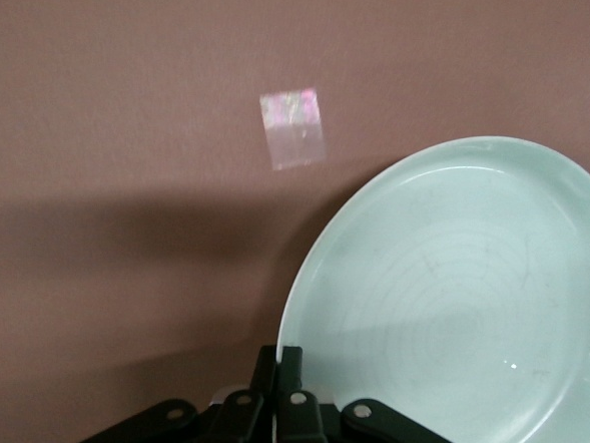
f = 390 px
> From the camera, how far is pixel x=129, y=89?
14 centimeters
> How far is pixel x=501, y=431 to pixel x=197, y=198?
18 centimeters
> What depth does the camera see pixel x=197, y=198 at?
15 centimeters
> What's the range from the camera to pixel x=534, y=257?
18 centimeters
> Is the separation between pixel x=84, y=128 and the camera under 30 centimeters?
yes
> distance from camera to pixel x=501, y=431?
19 centimeters
